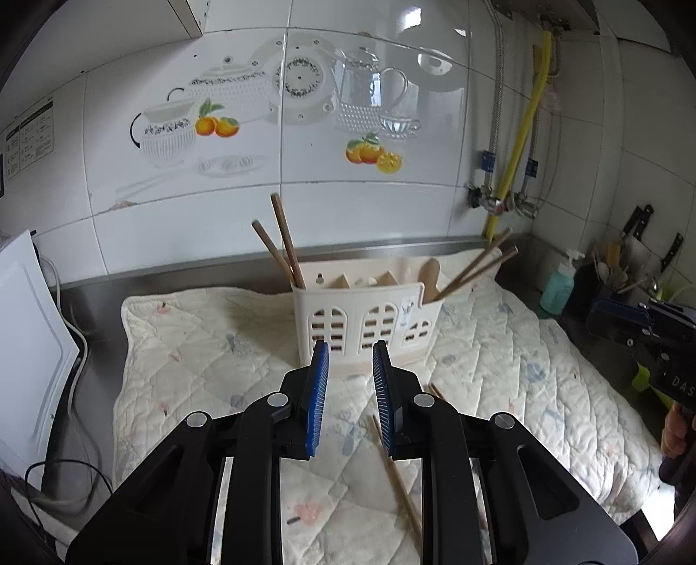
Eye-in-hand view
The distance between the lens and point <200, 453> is 5.4cm.
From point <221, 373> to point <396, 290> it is 26.3cm.
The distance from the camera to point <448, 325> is 45.9cm.
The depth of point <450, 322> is 46.7cm.
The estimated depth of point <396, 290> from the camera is 29.8cm.
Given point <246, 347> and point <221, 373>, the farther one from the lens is point <246, 347>.
